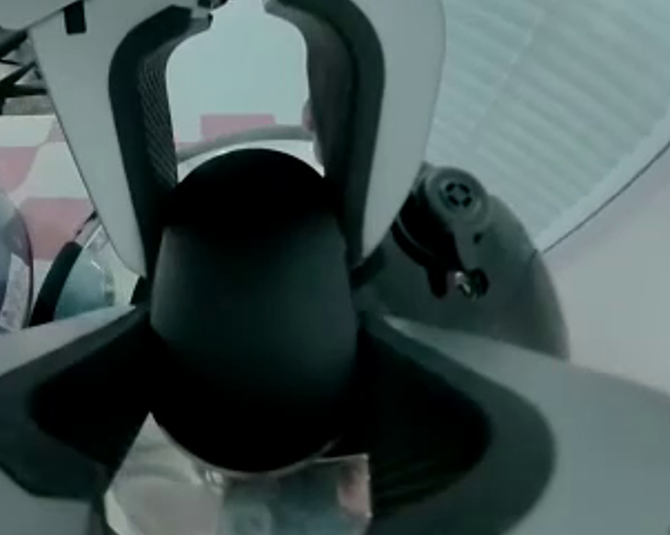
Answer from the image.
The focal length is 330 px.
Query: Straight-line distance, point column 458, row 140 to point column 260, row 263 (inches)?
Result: 14.4in
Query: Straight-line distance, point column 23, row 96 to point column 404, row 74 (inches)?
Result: 72.4in
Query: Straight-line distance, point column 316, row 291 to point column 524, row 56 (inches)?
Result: 12.9in
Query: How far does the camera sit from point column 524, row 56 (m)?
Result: 0.268m
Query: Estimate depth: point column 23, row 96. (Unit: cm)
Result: 99.5cm
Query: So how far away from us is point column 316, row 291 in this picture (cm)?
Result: 8.5cm
